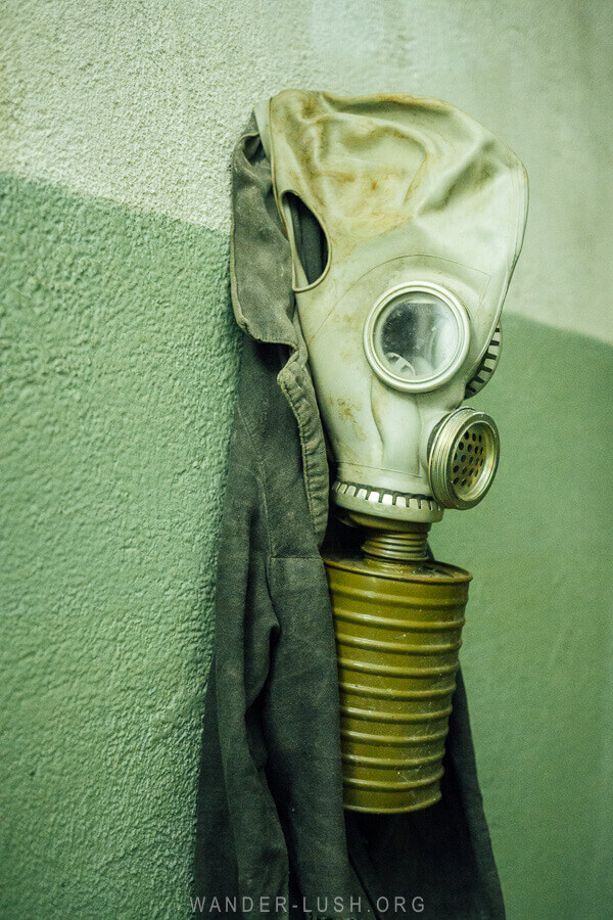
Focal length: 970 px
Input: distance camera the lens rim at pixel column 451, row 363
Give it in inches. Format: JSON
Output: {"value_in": 25}
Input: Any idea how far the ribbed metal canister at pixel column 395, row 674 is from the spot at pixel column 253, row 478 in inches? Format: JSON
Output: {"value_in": 6}
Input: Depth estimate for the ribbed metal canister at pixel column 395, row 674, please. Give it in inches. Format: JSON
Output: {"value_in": 26}
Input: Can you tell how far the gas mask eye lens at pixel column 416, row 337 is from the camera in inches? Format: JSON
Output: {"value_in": 26}
